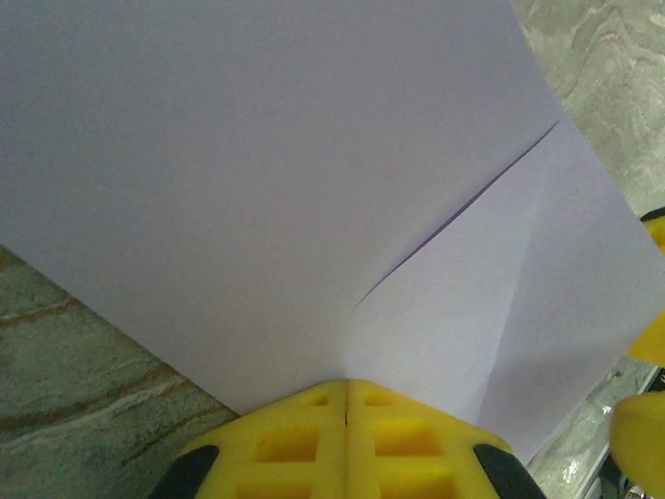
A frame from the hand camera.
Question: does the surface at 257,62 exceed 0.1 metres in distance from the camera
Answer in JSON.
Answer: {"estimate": false}

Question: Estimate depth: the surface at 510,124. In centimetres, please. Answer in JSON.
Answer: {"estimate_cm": 10.7}

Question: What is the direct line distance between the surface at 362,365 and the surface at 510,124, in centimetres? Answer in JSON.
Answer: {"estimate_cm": 7.3}

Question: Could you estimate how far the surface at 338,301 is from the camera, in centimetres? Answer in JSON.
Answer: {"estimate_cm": 8.7}

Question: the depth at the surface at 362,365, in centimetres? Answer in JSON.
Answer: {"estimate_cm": 9.5}

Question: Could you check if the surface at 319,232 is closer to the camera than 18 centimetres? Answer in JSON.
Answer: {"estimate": true}

